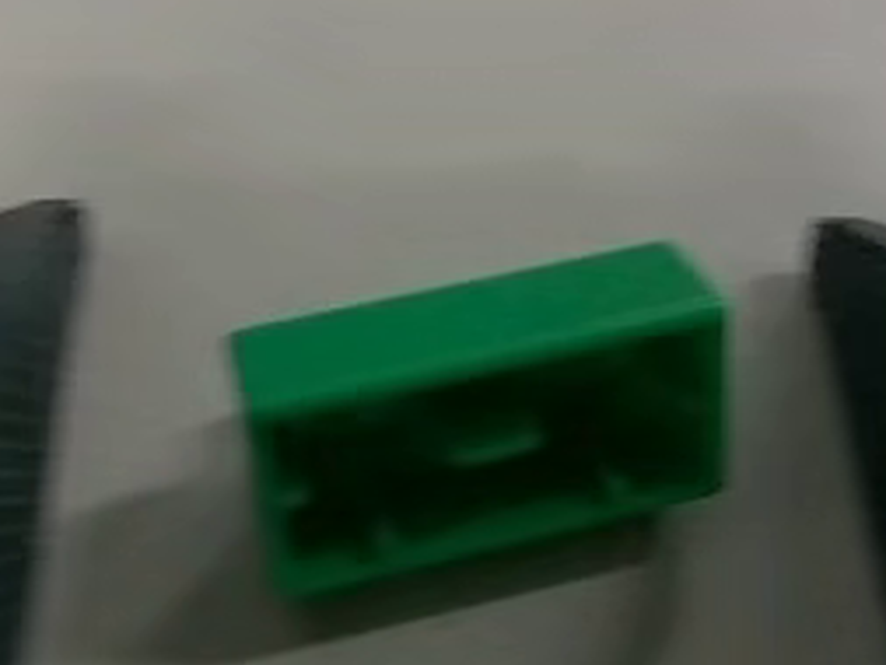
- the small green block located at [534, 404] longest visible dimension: 3 centimetres
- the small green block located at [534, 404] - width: 2 centimetres
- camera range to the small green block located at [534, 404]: 9 centimetres
